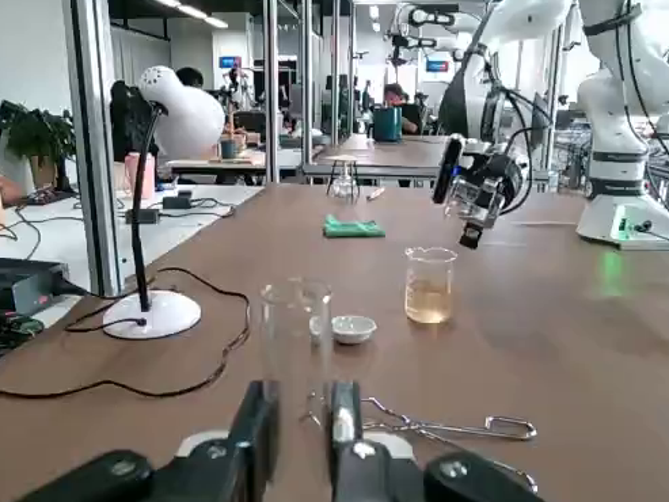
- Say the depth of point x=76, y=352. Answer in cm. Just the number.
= 68.3
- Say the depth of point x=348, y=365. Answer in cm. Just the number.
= 65.2
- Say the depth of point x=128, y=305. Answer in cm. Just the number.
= 77.8
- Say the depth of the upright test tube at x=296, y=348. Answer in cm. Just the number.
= 14.4
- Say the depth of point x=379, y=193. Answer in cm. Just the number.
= 183.5
